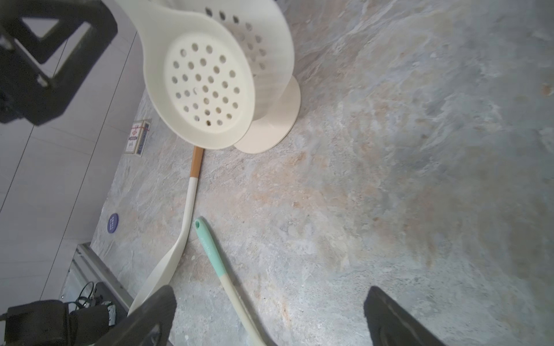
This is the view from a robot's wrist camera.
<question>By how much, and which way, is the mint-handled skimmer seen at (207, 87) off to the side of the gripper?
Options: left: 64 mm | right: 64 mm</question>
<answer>left: 64 mm</answer>
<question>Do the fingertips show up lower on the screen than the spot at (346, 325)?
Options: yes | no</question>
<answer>no</answer>
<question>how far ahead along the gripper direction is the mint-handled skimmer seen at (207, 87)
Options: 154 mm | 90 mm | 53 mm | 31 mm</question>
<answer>154 mm</answer>
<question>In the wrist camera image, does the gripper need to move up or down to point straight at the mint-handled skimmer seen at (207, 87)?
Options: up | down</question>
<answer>up</answer>
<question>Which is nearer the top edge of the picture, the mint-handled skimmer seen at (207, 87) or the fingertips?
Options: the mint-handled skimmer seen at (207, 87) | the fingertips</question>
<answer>the mint-handled skimmer seen at (207, 87)</answer>
